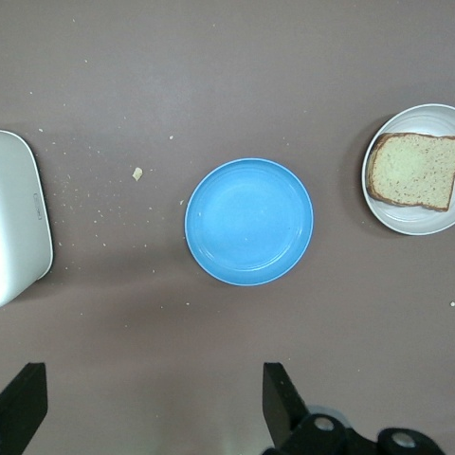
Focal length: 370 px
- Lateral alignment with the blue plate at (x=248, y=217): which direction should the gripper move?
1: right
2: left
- 1
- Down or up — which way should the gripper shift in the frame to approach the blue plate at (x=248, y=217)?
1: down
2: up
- 2
